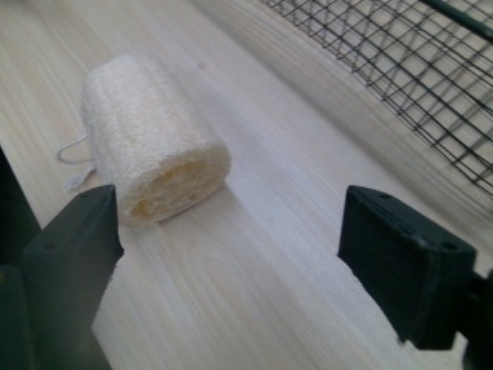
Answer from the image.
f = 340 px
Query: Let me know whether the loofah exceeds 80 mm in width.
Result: no
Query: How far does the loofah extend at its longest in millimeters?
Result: approximately 90 mm
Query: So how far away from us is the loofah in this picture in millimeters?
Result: approximately 149 mm
